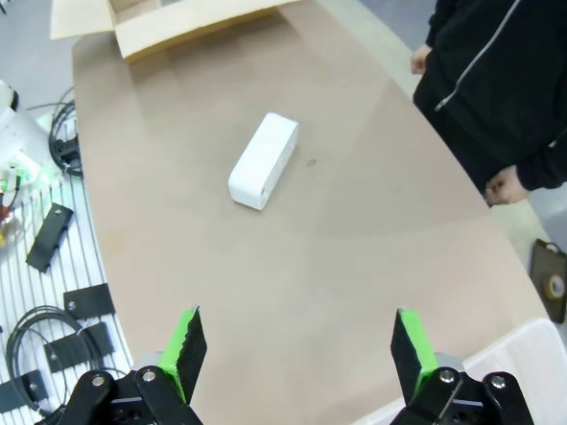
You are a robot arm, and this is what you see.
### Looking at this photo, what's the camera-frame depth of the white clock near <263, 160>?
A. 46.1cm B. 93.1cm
A

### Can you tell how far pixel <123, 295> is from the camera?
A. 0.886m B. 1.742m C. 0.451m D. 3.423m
C

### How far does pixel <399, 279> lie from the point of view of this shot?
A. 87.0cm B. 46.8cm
B

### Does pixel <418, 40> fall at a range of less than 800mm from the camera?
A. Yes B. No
B

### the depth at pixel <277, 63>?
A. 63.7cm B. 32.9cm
A

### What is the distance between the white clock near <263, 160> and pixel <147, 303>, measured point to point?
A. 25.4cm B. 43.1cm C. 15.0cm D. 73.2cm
A

